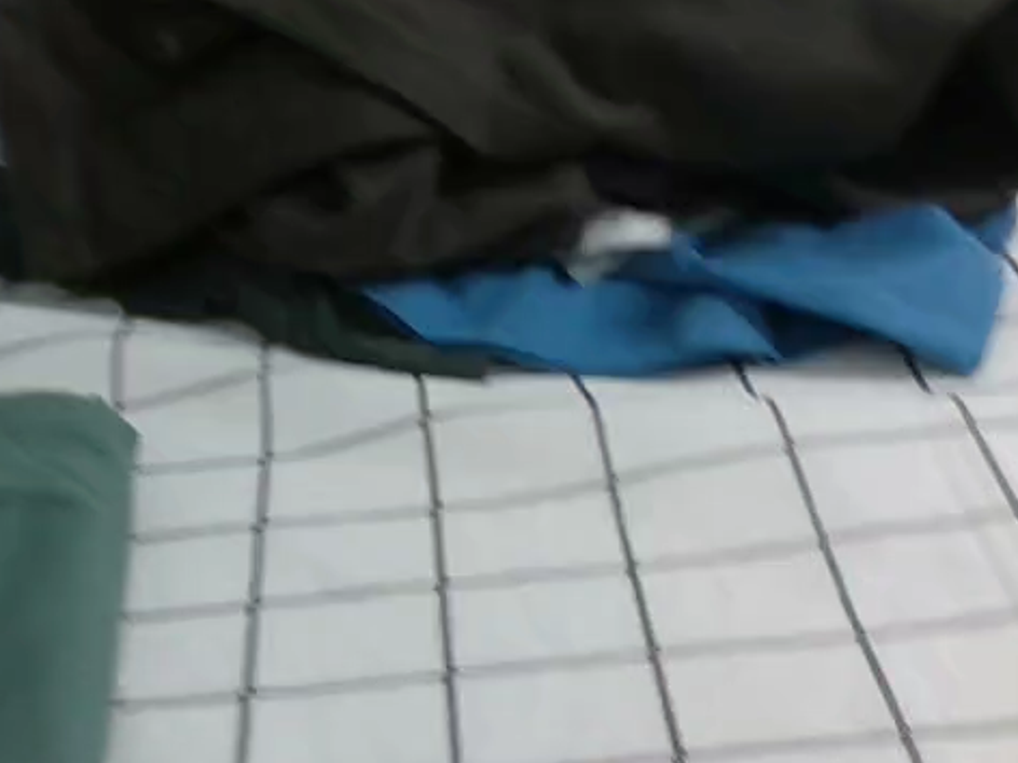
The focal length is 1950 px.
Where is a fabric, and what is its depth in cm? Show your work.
Pixel: (773, 292)
Endpoints: (369, 294), (1003, 290)
Apparent size = √((1003 - 369)² + (294 - 290)²) = 634 px
Physical size ≈ 19.2 cm
Depth = focal length · physical size / apparent size = 1950 · 19.2 / 634 = 59.1 cm
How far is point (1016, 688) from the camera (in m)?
0.430
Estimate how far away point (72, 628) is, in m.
0.459
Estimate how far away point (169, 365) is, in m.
0.631
